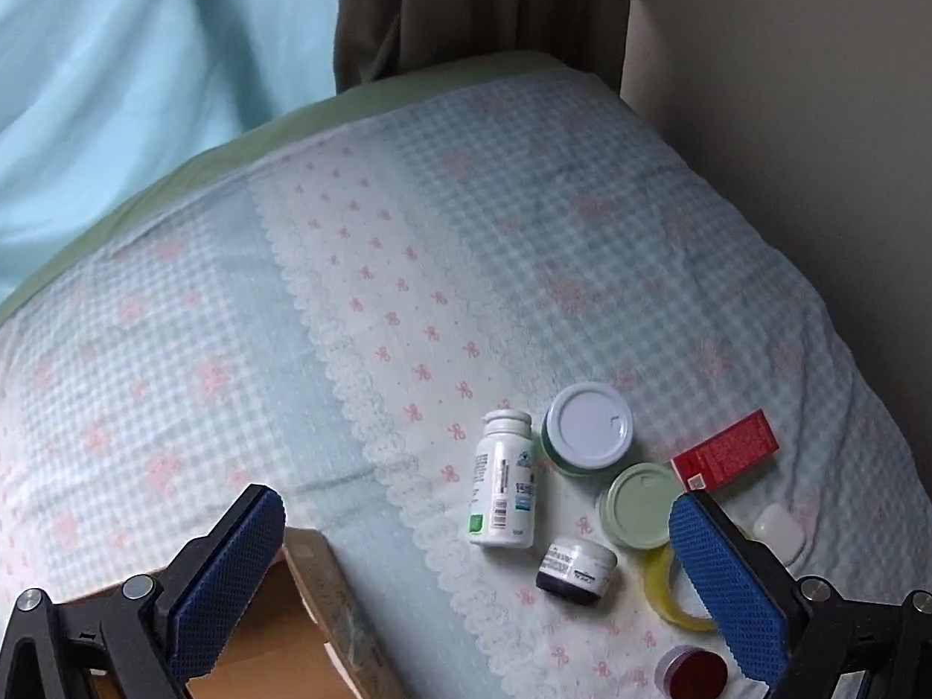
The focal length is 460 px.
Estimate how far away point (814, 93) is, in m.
0.406
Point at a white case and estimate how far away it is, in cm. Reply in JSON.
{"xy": [781, 529], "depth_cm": 33.0}
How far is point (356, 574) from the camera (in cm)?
33.5
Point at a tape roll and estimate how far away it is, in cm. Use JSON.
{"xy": [665, 593], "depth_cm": 31.1}
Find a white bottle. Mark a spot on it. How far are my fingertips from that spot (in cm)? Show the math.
Where the fingertips would meet: pixel (478, 480), depth ≈ 13.1 cm
White bottle: pixel (502, 482), depth ≈ 32.5 cm
Ahead = object depth - fingertip depth = 32.5 - 13.1 = 19.4 cm
Right of the fingertips ≈ 1.7 cm
Down from the fingertips ≈ 5.3 cm
Straight-line distance = √(ahead² + right² + down²) = √(19.4² + 1.7² + 5.3²) = 20.2 cm
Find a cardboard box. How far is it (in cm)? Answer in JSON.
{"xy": [301, 672], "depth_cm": 29.3}
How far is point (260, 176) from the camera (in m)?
0.489
